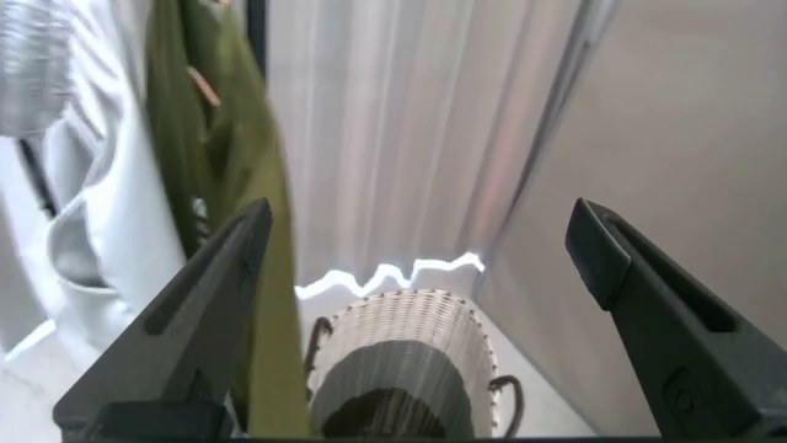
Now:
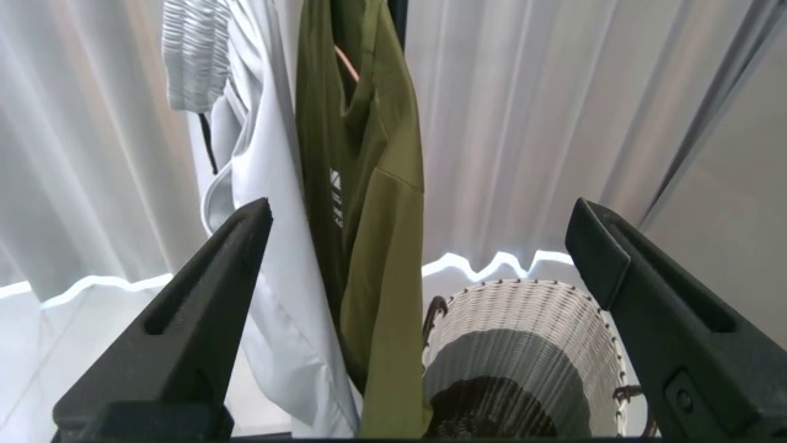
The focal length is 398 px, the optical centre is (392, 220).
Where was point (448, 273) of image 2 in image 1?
[333, 291]
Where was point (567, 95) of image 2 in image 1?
[432, 116]
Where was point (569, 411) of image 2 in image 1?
[454, 409]
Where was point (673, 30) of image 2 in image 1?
[512, 62]
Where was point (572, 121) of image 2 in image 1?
[438, 139]
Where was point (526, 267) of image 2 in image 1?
[408, 277]
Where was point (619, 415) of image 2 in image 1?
[493, 405]
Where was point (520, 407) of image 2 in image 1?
[411, 414]
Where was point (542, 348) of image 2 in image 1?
[427, 354]
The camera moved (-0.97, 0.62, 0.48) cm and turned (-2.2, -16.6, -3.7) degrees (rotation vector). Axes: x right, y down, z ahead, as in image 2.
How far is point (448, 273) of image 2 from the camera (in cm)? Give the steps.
Same point in image 1: (333, 291)
Lens distortion: small
Corrected for the turn = (333, 291) rotated by (2.2, 16.6, 3.7) degrees = (445, 275)
Shift in x = 445 - 448 = -3 px, too small to triangulate
Depth by eye ≈ 153.1 cm
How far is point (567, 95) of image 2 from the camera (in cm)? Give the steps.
Same point in image 1: (432, 116)
Lens distortion: small
Corrected for the turn = (432, 116) rotated by (2.2, 16.6, 3.7) degrees = (565, 97)
Shift in x = 565 - 567 = -2 px, too small to triangulate
Depth by eye ≈ 114.9 cm
